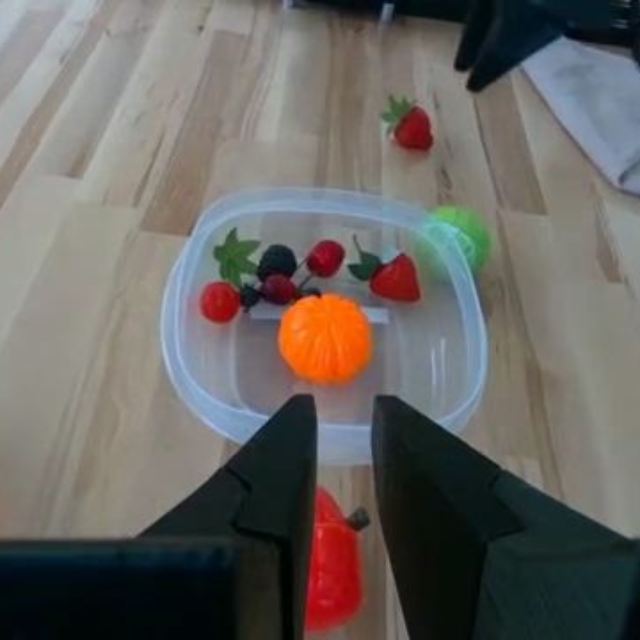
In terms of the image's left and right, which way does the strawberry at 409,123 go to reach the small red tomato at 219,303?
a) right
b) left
b)
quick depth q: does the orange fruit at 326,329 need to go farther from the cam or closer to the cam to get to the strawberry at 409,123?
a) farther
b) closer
a)
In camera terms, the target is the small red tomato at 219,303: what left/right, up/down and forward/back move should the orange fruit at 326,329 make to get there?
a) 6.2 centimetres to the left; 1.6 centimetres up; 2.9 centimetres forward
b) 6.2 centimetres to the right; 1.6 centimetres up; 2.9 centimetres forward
a)
